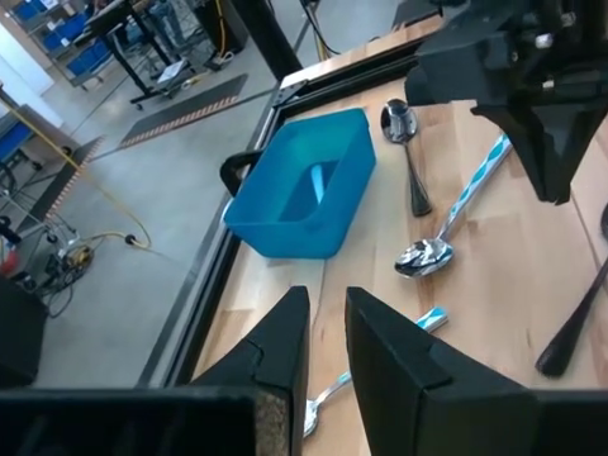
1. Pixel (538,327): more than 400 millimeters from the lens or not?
no
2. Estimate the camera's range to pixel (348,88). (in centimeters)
It's about 65.6 centimeters away.
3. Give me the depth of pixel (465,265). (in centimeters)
35.6 centimeters from the camera.
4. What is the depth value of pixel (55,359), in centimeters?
It's roughly 205.0 centimeters from the lens.
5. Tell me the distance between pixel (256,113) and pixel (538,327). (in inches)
Estimated: 113.5 inches.
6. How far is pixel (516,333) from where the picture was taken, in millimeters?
About 299 millimeters from the camera.
